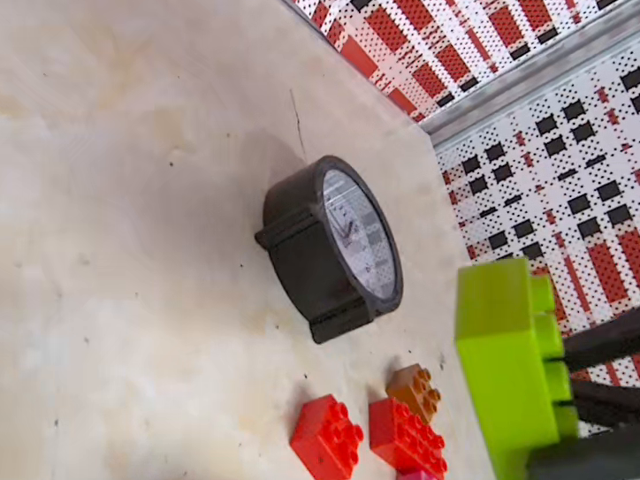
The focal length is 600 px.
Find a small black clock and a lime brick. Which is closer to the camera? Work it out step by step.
Small black clock: pixel (323, 237), depth ≈ 34.5 cm
Lime brick: pixel (506, 299), depth ≈ 15.9 cm
Depths: 15.9 < 34.5
Closer: lime brick
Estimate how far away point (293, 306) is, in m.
0.368
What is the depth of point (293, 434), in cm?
31.8
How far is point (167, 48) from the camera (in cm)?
35.6
